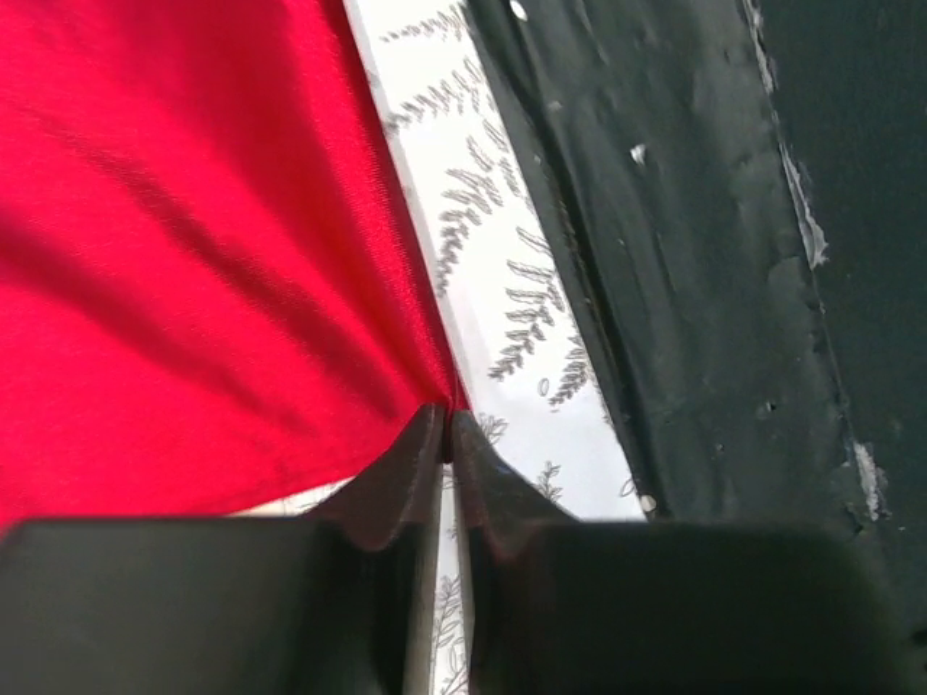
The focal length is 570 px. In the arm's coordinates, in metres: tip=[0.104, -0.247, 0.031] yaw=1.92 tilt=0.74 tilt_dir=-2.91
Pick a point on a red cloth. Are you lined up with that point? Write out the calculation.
Red cloth: at (220, 329)
Going straight down, the gripper lands at: (442, 407)
Offset right in the image ≈ -0.060 m
Offset up in the image ≈ 0.023 m
Image right, in the arm's axes = (cos(yaw), sin(yaw)) = (cos(1.92), sin(1.92)) = (-0.342, 0.940)
Image up, in the arm's axes = (-sin(yaw), cos(yaw)) = (-0.940, -0.342)
Move = offset right · image right + offset up · image up = -0.060 · (-0.342, 0.940) + 0.023 · (-0.940, -0.342) = (-0.001, -0.064) m
Target = tip + move = (0.104, -0.247) + (-0.001, -0.064) = (0.103, -0.311) m
Distance to move = √((-0.001)² + (-0.064)²) = 0.064 m
Lined up (within 0.02 m)? 0.064 ≥ 0.02, so no
